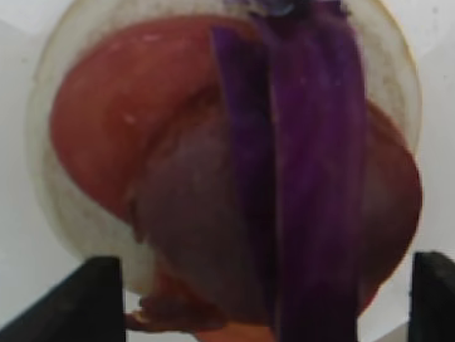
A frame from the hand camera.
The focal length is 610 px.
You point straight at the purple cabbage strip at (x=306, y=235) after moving 0.6 centimetres right and 1.9 centimetres up.
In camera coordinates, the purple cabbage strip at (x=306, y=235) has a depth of 10.5 centimetres.
